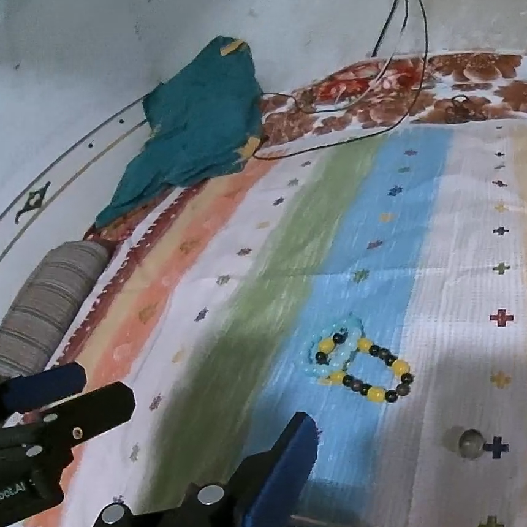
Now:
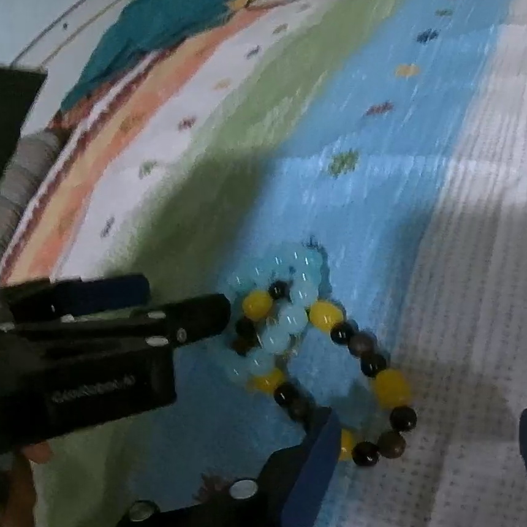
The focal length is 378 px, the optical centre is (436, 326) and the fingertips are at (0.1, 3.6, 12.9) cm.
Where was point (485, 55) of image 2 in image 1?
[431, 201]
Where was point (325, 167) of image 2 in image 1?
[350, 278]
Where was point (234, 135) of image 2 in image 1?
[285, 260]
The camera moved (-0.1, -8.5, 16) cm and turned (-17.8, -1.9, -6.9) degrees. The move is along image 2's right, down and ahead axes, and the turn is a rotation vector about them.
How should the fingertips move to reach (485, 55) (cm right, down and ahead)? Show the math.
In image 1: (431, 201)
Lens distortion: too large to triangulate
Depth by eye ≈ 22.5 cm
Right of the camera ≈ 3.6 cm
Down from the camera ≈ -20.0 cm
From the fingertips = (right, down, depth) − fingertips = (3.6, -20.0, 22.5) − (0.1, 3.6, 12.9) = (3.5, -23.6, 9.6) cm
Between the fingers? no
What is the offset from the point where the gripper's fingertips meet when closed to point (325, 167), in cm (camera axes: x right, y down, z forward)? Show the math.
In image 1: (350, 278)
Lens distortion: too large to triangulate
Depth by eye ≈ 18.9 cm
Right of the camera ≈ -6.1 cm
Down from the camera ≈ -8.7 cm
From the fingertips = (right, down, depth) − fingertips = (-6.1, -8.7, 18.9) − (0.1, 3.6, 12.9) = (-6.2, -12.3, 6.0) cm
Between the fingers? no
